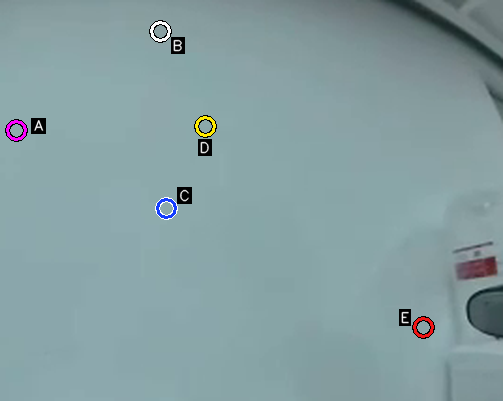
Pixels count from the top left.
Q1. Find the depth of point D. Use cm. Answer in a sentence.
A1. In camera coordinates, point D has a depth of 79.6 cm.

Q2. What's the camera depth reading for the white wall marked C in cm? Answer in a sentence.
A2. In this image, the depth of the white wall marked C is roughly 66.8 cm.

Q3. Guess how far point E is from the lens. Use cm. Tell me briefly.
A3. Point E appears at a camera distance of 79.8 cm.

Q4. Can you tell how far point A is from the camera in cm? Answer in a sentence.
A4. Seen from the camera, point A lies at a depth of 61.5 cm.

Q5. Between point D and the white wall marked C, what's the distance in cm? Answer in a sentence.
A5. A string stretched from point D to the white wall marked C would measure 27.1 cm.

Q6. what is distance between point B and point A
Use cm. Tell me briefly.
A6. Point B and point A are 55.8 cm apart.

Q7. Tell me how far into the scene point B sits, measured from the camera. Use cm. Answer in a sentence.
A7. In this image, the depth of point B is roughly 89.5 cm.

